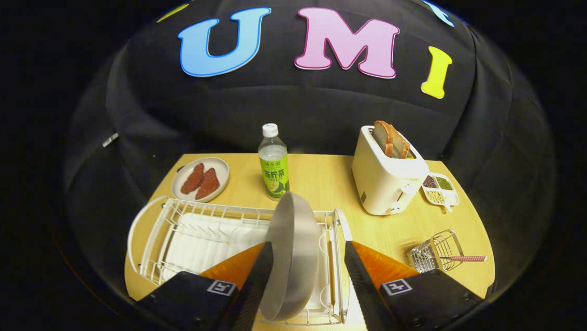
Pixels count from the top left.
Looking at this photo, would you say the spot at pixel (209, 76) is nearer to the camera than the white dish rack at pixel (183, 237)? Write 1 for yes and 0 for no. 0
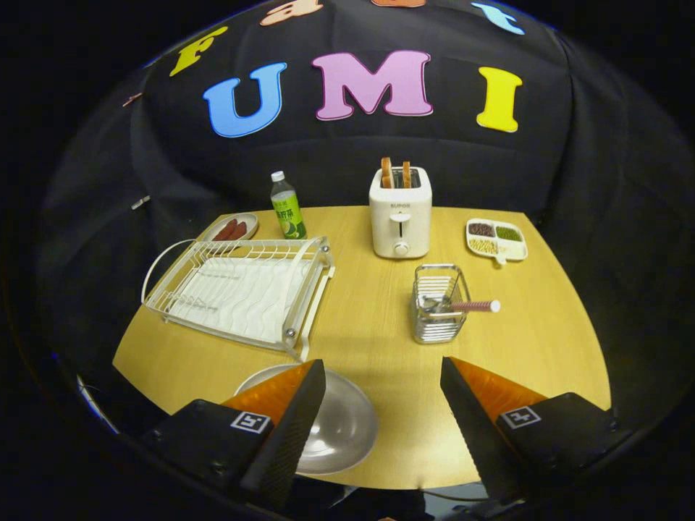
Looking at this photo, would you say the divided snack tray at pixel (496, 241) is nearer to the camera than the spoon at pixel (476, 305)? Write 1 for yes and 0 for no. 0
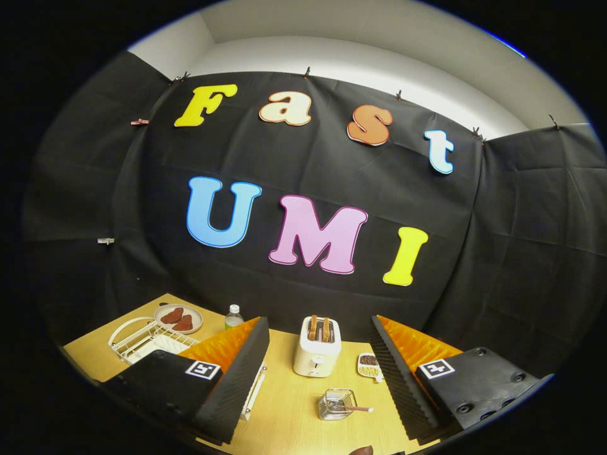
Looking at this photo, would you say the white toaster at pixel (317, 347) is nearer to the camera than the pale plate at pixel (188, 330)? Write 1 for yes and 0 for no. 1
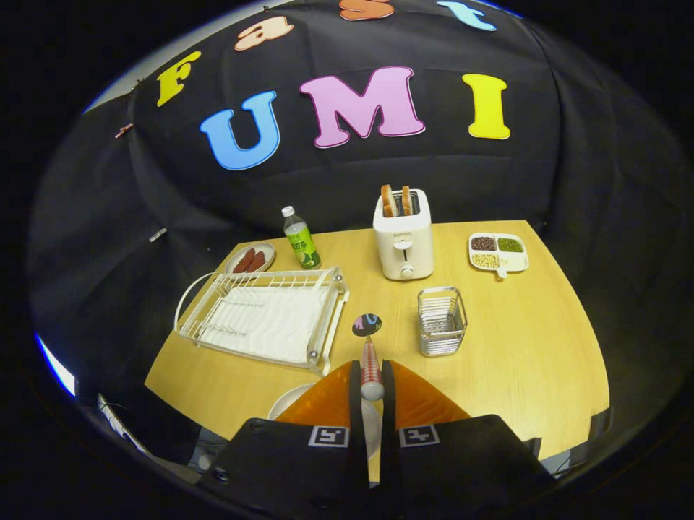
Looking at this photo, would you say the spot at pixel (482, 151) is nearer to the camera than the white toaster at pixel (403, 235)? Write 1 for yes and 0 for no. 0
